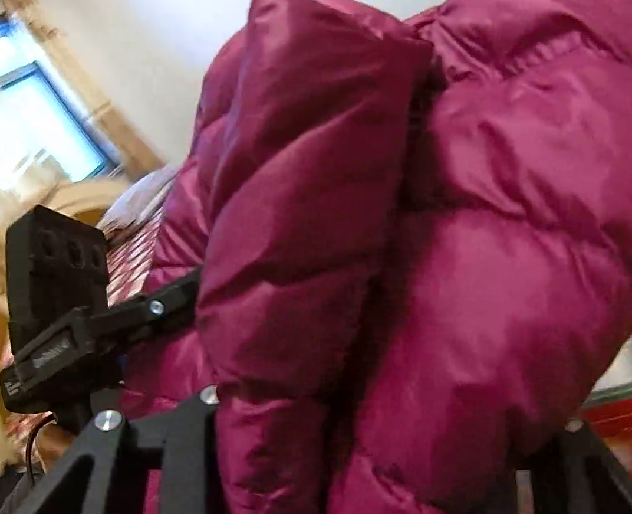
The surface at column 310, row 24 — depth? 6.1 centimeters.
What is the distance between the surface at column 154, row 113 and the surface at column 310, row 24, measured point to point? 256.2 centimeters.
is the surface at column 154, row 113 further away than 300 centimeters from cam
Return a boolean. False
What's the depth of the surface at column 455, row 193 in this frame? 6.8 centimeters.
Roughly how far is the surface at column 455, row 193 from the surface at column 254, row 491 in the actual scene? 7.5 centimeters.
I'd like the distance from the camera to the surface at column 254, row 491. 6.4 centimeters.
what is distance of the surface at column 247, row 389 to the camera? 6.7 centimeters.
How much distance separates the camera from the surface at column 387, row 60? 6.7 centimeters.
